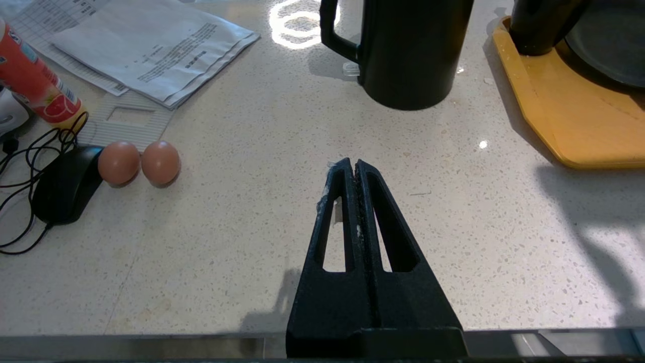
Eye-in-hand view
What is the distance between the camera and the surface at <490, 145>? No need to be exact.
42 cm
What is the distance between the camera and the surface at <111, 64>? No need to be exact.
53 cm
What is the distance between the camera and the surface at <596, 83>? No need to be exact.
45 cm
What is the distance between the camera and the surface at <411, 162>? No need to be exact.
41 cm
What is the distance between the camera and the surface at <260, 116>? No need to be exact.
46 cm
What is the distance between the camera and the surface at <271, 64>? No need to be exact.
52 cm
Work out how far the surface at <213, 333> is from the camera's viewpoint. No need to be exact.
32 cm
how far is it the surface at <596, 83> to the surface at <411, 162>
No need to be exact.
30 cm
